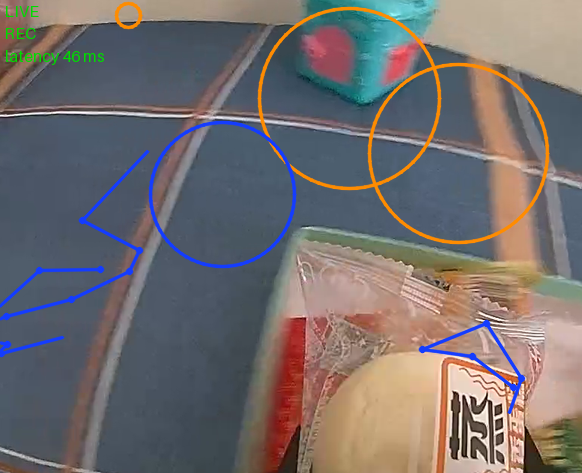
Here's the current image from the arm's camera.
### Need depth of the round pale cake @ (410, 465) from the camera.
7.8cm.

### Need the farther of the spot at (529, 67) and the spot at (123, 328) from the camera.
The spot at (529, 67).

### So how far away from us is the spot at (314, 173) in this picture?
28.0cm.

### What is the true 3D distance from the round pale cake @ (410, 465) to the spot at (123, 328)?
17.3cm.

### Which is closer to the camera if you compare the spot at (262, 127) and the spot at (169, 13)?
The spot at (262, 127).

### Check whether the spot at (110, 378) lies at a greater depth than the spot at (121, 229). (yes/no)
No.

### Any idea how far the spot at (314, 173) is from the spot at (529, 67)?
28.6cm.

